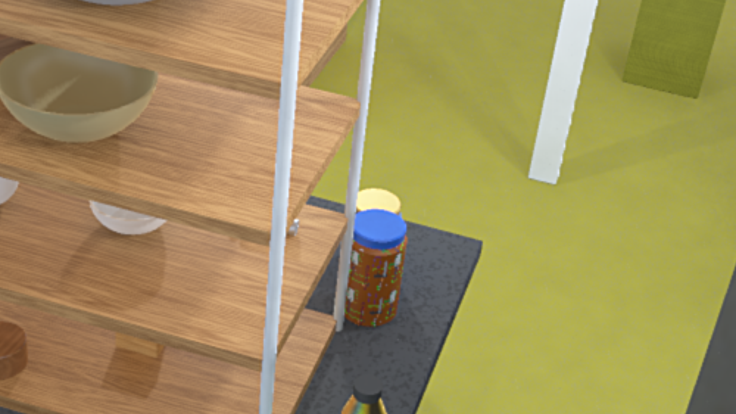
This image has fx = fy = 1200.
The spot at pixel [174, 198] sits 1.14 m from the camera.
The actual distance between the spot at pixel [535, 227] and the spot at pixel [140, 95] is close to 1.78 m.
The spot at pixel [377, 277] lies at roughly 1.47 m from the camera.
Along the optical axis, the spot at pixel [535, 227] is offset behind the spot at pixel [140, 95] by 1.66 m.
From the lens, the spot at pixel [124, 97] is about 1.25 m away.
